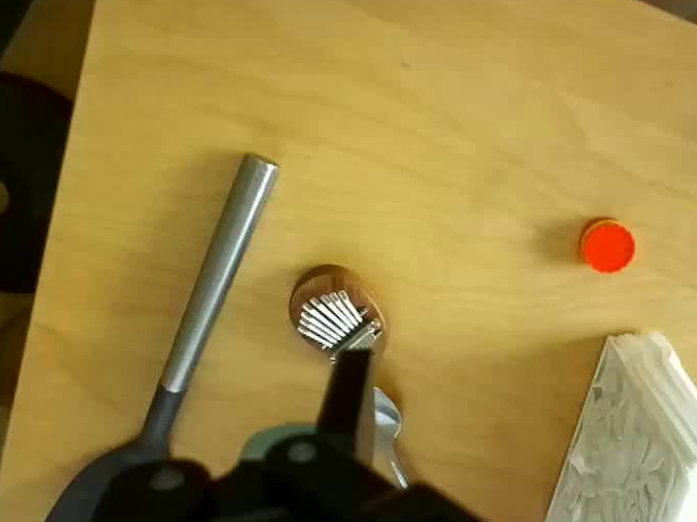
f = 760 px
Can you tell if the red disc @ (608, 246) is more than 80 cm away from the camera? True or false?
false

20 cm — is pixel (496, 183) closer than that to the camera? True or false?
false

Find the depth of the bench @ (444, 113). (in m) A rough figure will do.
0.46 m

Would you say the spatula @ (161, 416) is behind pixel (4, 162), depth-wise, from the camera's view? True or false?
false

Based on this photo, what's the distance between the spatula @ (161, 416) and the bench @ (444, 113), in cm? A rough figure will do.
27 cm

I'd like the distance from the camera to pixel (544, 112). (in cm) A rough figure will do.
45 cm

